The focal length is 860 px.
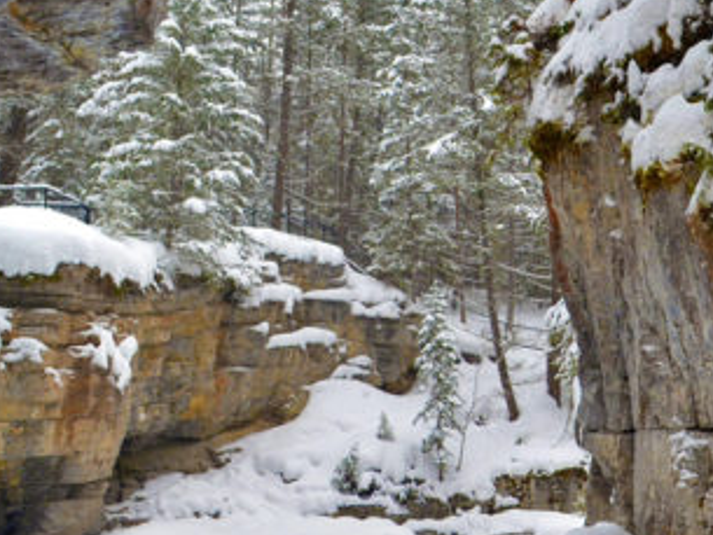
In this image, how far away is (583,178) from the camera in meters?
7.39

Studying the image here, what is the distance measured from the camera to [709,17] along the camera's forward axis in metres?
6.33

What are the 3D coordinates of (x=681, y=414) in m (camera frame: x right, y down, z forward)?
(2.45, 1.13, 6.14)

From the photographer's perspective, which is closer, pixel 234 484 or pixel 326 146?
pixel 234 484

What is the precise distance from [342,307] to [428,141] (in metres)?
4.70

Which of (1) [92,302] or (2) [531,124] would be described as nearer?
(2) [531,124]

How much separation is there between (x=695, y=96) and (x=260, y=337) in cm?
1434

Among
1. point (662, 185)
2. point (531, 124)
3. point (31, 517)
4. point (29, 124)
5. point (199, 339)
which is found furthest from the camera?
point (29, 124)

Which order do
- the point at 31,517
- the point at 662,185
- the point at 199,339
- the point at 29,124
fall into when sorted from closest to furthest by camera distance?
1. the point at 662,185
2. the point at 31,517
3. the point at 199,339
4. the point at 29,124

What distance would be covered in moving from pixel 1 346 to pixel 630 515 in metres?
10.9

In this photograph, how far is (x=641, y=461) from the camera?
6728 mm

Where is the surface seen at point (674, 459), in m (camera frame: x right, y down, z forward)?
(2.32, 1.42, 5.95)

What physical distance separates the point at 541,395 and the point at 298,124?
635 inches

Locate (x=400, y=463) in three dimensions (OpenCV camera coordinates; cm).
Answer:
(99, 409, 1798)

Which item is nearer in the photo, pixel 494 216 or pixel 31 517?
pixel 31 517

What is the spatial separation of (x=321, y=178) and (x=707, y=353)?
2736 cm

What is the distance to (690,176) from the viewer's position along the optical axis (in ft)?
19.5

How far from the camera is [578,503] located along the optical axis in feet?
55.4

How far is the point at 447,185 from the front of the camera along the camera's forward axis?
2148cm

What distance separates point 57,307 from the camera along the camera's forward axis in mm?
15944

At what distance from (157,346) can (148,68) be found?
611 cm

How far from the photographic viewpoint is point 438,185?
21.5 m

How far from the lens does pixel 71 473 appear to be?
51.3 ft
